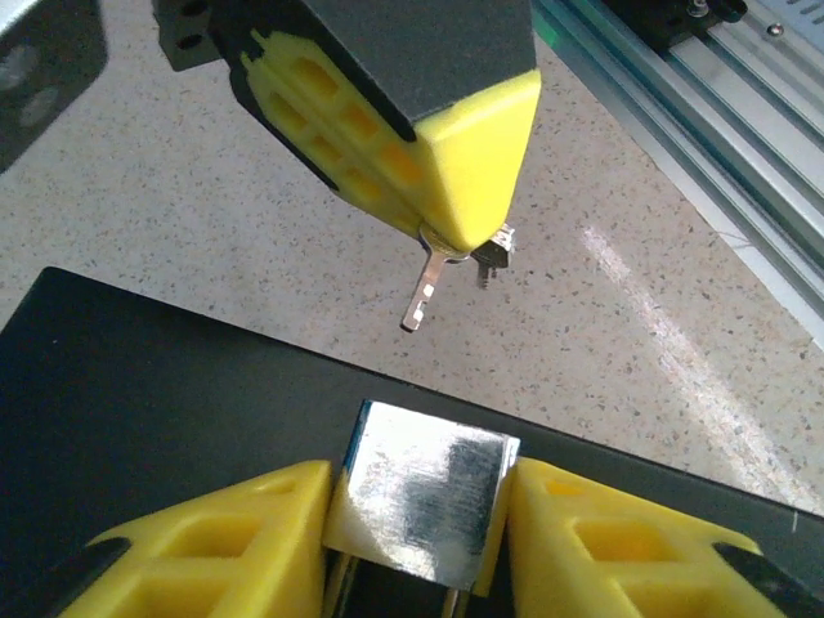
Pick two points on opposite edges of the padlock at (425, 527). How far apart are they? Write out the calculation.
Actual size: about 2.9 cm
Endpoints: (331, 504), (498, 546)
Size in pixels = sqrt((498 - 331)^2 + (546 - 504)^2) = 172 px
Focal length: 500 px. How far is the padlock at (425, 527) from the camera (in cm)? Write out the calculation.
Depth = focal length * actual size / size in pixels = 500 * 2.9 / 172 = 8.4 cm
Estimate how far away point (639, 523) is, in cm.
6.9
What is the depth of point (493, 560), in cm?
8.0
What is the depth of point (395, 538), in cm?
8.2
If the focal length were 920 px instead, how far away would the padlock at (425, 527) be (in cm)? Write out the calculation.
Depth = focal length * actual size / size in pixels = 920 * 2.9 / 172 = 15.5 cm
